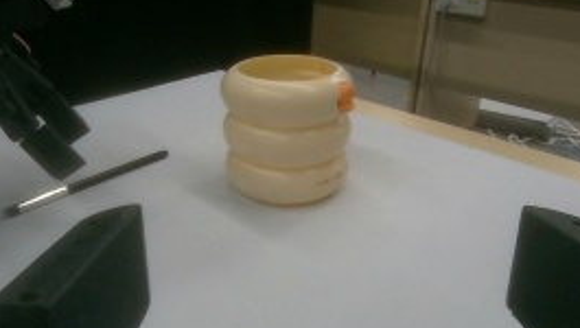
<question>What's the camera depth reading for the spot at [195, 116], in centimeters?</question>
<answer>About 54.3 cm.</answer>
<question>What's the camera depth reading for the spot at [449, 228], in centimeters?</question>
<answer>About 35.0 cm.</answer>
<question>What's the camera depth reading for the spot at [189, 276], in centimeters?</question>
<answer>About 29.8 cm.</answer>
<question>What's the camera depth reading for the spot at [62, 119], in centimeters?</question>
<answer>About 36.1 cm.</answer>
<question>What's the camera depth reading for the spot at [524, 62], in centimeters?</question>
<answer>About 150.7 cm.</answer>
